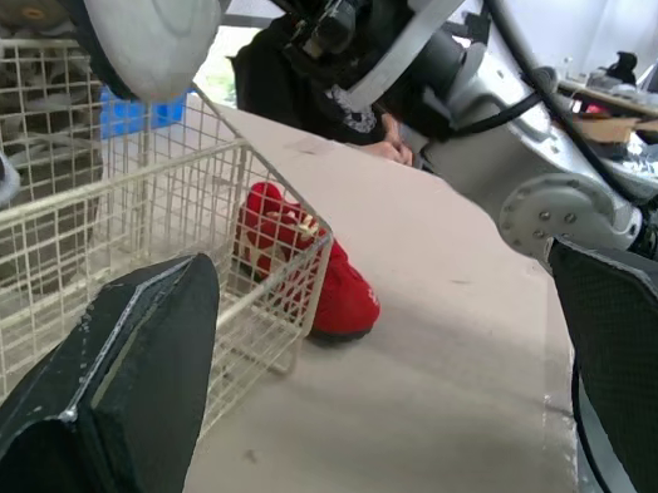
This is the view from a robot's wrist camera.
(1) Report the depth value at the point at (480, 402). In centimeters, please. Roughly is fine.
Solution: Approx. 33 centimetres.
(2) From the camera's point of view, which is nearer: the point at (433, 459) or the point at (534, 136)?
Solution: The point at (534, 136).
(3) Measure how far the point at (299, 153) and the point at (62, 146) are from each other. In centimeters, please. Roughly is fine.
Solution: Approx. 44 centimetres.
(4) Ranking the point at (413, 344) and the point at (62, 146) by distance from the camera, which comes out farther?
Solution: The point at (413, 344).
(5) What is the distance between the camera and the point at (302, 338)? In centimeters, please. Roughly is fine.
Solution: Approx. 33 centimetres.
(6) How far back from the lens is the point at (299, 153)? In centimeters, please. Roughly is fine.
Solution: Approx. 69 centimetres.
